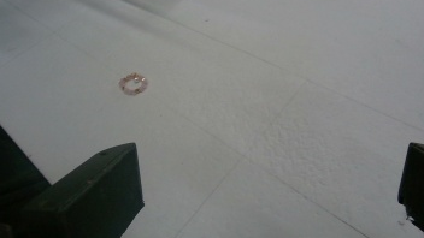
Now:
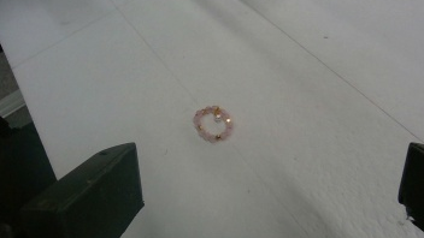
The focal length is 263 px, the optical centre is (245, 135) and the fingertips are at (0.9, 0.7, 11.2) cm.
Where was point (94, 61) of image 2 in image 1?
[39, 69]
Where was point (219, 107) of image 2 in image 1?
[136, 73]
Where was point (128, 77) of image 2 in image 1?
[67, 72]
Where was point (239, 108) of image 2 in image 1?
[151, 71]
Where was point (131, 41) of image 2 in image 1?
[68, 50]
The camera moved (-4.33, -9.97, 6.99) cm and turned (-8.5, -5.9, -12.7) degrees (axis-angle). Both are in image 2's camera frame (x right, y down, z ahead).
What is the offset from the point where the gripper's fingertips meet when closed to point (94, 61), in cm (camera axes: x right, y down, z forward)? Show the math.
Same point in image 1: (39, 69)
Lens distortion: small
Corrected for the turn = (39, 69) rotated by (8.5, 5.9, 12.7) degrees = (92, -9)
Parallax in y = -9 - 61 = -70 px
Pixels from centre = -9 - 135 = -144 px
Depth = (focal length * move down - pixels from centre * move ahead) / parallax = (263 * (-9.97) - (-144) * 6.99) / (-70) = (-2622.11 - (-1006.56)) / (-70) = -1615.55 / (-70) = 23.1 cm
Right of the camera = (x - centre x) * depth / focal length = (94 - 245) * 23.1 / 263 = -13.3 cm
Down from the camera = (y - centre y) * depth / focal length = (61 - 135) * 23.1 / 263 = -6.5 cm
From the fingertips = (right, down, depth) - fingertips = (-13.3, -6.5, 23.1) - (0.9, 0.7, 11.2) = (-14.2, -7.2, 11.9) cm
Between the fingers? no
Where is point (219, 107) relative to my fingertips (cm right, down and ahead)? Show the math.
Same point in image 1: (136, 73)
Lens distortion: small
Corrected for the turn = (136, 73) rotated by (8.5, 5.9, 12.7) degrees = (182, 13)
Parallax in y = 13 - 107 = -94 px
Pixels from centre = 13 - 135 = -122 px
Depth = (focal length * move down - pixels from centre * move ahead) / parallax = (263 * (-9.97) - (-122) * 6.99) / (-94) = (-2622.11 - (-852.78)) / (-94) = -1769.33 / (-94) = 18.8 cm
Right of the camera = (x - centre x) * depth / focal length = (219 - 245) * 18.8 / 263 = -1.9 cm
Down from the camera = (y - centre y) * depth / focal length = (107 - 135) * 18.8 / 263 = -2.0 cm
From the fingertips = (right, down, depth) - fingertips = (-1.9, -2.0, 18.8) - (0.9, 0.7, 11.2) = (-2.8, -2.7, 7.6) cm
Between the fingers? no
